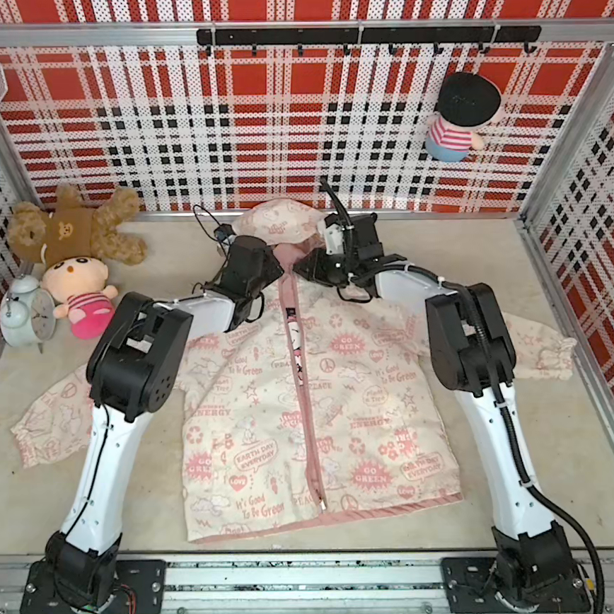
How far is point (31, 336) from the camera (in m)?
0.95
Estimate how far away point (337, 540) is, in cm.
79.8
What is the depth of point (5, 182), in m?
1.14
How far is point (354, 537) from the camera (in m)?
0.80
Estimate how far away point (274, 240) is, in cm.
114.8
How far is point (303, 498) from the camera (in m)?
0.83
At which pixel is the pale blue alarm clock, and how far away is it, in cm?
(27, 314), 93.0 cm
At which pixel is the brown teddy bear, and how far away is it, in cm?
(36, 234), 107.5 cm
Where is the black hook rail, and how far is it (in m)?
(530, 36), 0.903 m
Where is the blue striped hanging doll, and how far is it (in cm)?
(467, 101), 94.0 cm
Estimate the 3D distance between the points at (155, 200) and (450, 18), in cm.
74.8
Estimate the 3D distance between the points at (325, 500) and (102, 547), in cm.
34.9
